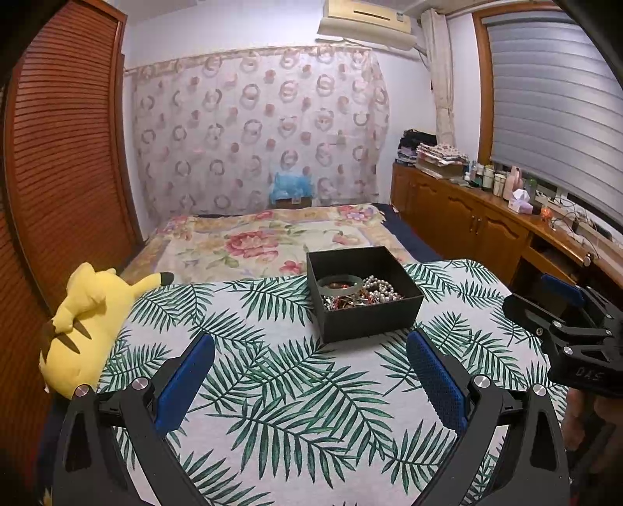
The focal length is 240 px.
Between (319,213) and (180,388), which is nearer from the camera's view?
(180,388)

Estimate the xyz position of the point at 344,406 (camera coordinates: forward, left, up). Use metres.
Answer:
(0.214, -0.034, -0.145)

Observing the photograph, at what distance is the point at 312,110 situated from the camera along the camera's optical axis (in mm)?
1749

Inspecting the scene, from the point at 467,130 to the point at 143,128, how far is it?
2816 millimetres

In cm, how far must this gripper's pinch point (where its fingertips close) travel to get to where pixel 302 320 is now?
19.3

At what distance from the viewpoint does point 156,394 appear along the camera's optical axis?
2.42 inches

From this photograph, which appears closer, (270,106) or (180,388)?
(180,388)

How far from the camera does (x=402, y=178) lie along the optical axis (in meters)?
2.016

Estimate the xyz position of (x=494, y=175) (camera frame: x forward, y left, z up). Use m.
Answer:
(1.269, -1.324, 0.647)

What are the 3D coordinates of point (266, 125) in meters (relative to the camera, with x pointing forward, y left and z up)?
(1.754, 0.377, 1.174)

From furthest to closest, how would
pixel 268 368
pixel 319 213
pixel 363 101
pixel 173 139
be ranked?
pixel 363 101 > pixel 173 139 > pixel 319 213 > pixel 268 368

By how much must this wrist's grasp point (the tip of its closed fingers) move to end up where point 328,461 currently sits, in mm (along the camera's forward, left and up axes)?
(33, -16, -143)

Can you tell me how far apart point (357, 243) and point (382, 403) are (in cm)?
96.3

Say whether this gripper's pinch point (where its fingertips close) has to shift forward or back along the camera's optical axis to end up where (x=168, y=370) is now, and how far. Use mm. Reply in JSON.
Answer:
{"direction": "back", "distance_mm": 56}

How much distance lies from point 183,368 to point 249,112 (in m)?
2.107

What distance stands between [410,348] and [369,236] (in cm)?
113.6

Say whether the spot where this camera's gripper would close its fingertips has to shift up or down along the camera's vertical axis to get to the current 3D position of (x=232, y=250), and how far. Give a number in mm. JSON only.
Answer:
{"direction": "up", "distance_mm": 103}

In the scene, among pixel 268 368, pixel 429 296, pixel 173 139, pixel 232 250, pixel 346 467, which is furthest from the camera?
pixel 173 139

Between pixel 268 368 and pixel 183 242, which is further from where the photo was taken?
pixel 183 242

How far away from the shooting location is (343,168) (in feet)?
6.683

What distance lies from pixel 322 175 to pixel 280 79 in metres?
0.972

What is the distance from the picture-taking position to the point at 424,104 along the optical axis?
1767 millimetres

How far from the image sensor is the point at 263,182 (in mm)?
2004

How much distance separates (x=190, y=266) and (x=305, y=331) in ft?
2.701

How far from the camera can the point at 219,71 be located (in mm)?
1396

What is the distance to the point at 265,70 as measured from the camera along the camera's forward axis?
1.480m

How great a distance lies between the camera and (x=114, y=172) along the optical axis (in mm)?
836
